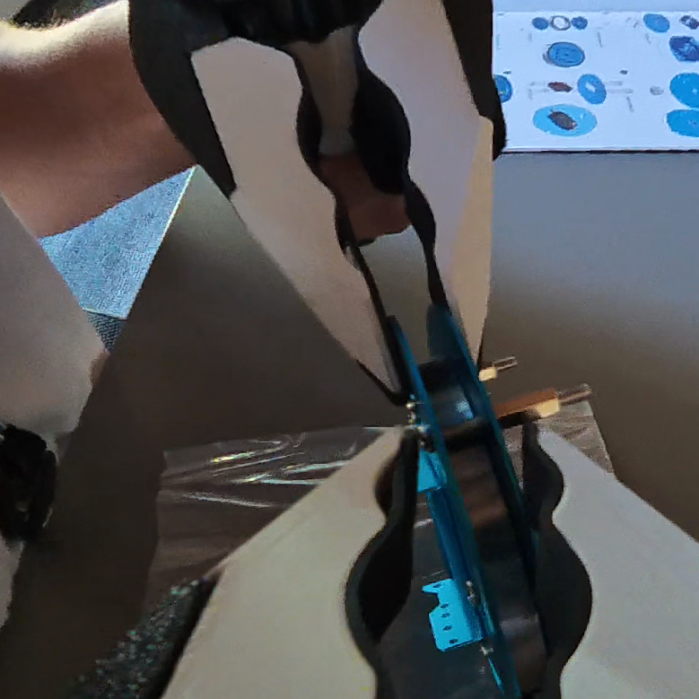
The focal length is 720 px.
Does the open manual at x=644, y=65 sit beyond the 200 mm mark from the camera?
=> Yep.
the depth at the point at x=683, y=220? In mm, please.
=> The point at x=683, y=220 has a depth from the camera of 391 mm.
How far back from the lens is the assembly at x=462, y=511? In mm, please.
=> The depth of the assembly at x=462, y=511 is 144 mm.
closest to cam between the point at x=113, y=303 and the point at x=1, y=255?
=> The point at x=113, y=303 and the point at x=1, y=255 differ in depth, and the closer of them is the point at x=1, y=255.
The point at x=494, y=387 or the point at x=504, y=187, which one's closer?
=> Looking at the point at x=504, y=187 and the point at x=494, y=387, the camera sits closer to the point at x=494, y=387.
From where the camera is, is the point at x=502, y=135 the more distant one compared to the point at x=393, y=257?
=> Nope.
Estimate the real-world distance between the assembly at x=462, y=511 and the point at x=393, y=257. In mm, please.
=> Going straight from the assembly at x=462, y=511 to the point at x=393, y=257 covers 255 mm.
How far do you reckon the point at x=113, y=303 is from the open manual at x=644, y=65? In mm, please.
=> The Euclidean distance from the point at x=113, y=303 to the open manual at x=644, y=65 measures 1344 mm.
